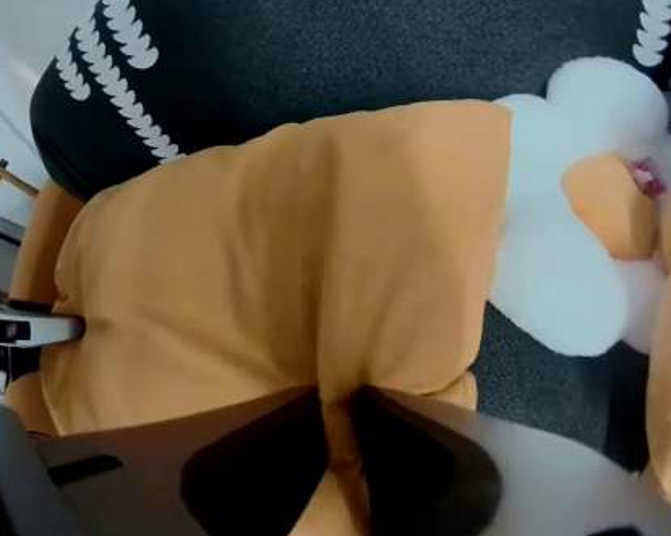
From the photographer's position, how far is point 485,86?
18.6 centimetres

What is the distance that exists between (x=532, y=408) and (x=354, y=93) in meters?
0.322

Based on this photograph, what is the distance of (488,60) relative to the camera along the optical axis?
6.50 inches

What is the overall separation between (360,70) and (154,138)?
26.9cm

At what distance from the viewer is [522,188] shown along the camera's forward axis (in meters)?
0.174

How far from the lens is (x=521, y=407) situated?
14.7 centimetres

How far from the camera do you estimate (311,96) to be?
0.713 feet

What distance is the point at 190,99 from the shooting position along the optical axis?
0.725 ft

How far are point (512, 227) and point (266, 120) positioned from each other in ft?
0.862

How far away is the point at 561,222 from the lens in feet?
0.505

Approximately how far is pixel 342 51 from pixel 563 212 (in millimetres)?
240

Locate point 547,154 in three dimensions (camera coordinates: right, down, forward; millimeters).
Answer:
(201, -111, 177)

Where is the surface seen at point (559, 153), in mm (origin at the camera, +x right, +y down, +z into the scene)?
(220, -116, 175)

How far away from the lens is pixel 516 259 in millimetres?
155

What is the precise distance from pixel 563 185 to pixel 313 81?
26.2cm

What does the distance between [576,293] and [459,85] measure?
0.215m

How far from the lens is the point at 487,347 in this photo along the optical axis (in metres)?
0.162

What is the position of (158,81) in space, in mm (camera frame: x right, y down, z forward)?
(-196, -203, 199)
